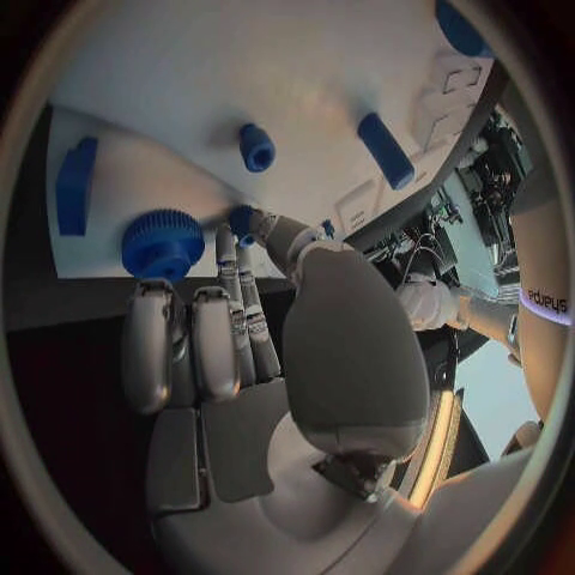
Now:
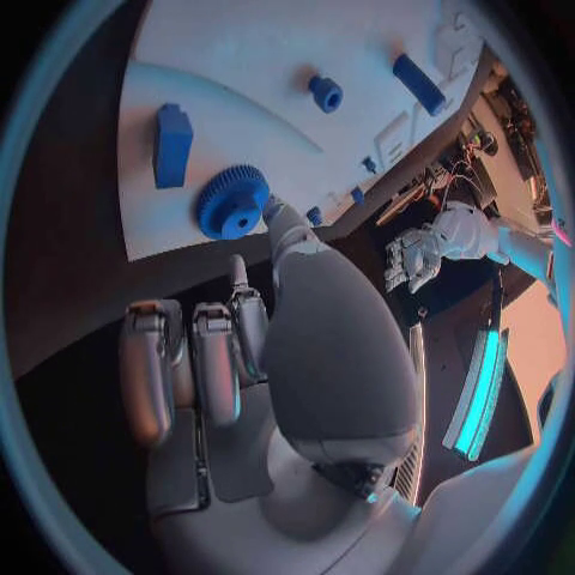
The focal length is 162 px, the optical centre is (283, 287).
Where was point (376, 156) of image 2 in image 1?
[336, 221]
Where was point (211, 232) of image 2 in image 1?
[134, 272]
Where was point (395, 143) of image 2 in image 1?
[358, 210]
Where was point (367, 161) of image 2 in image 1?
[326, 224]
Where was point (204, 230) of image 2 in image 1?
[127, 268]
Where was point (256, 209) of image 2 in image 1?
[184, 261]
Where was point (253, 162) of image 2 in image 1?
[184, 209]
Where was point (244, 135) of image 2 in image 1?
[170, 181]
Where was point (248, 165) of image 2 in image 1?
[177, 212]
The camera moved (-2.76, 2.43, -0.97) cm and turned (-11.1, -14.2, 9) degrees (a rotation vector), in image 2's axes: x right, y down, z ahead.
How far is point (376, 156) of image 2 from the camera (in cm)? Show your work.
In image 1: (336, 221)
Lens distortion: too large to triangulate
Depth ≈ 18.3 cm
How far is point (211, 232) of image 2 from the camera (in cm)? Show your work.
In image 1: (134, 272)
Lens distortion: too large to triangulate
Depth ≈ 12.2 cm
